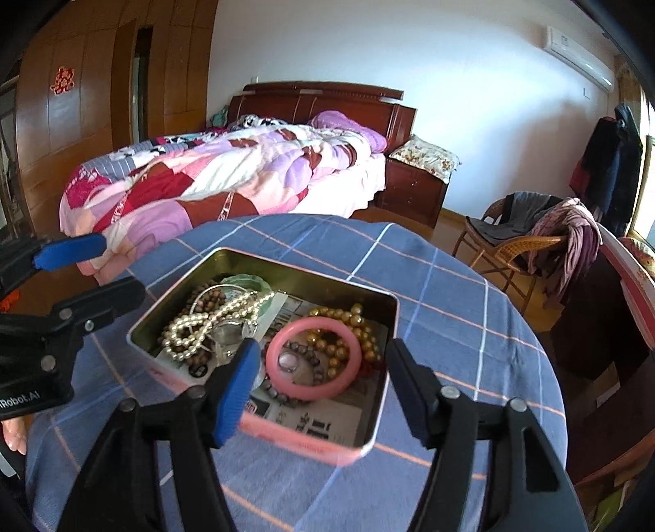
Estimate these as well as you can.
I need to know: is the blue checked cloth near (450, 319) over 57 centimetres from the camera? Reply YES or NO.
NO

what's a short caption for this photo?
gripper reaching toward jewelry in a bedroom

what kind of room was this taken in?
it's a bedroom with a wooden-headboard bed and a white wall.

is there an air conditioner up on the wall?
yes, there is

Taking depth into account, what's the distance between the patchwork quilt near (229, 176) and the open pink metal tin near (262, 266)?
Somewhere around 61.4 centimetres.

Distance between point (488, 131) and the blue checked cloth near (450, 319) please
Estimated: 218.4 centimetres.

